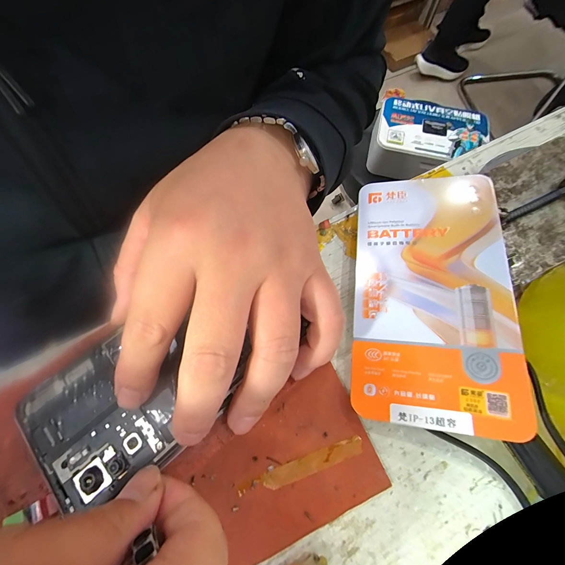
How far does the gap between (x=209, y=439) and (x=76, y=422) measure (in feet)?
0.220

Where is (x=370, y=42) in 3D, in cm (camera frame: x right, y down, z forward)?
(7.8, -21.2, 24.6)

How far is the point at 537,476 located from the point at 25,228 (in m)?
0.306

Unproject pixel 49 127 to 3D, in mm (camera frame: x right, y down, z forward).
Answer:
(-108, -72, 129)

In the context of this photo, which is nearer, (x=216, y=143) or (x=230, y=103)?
(x=216, y=143)

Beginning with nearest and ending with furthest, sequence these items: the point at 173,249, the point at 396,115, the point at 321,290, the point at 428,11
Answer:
the point at 173,249 → the point at 321,290 → the point at 396,115 → the point at 428,11

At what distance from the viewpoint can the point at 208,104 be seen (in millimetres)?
180

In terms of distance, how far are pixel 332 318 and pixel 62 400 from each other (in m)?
0.143

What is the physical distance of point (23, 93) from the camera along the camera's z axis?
0.391 ft

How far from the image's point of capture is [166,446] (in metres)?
0.136

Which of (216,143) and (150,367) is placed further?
(216,143)

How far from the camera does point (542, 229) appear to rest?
0.205 meters

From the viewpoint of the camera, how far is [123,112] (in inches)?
6.10

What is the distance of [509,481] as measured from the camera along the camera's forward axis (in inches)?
6.16

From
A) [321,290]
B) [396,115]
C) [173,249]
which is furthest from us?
[396,115]

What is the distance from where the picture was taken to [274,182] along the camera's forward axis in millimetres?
152

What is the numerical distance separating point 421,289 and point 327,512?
0.142 m

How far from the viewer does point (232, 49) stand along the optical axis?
0.176 meters

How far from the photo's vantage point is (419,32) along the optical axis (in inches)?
60.83

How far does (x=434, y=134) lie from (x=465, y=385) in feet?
1.917

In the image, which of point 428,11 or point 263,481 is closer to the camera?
point 263,481

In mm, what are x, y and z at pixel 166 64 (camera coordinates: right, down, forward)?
(-67, -125, 160)

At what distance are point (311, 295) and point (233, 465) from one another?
11.1 cm
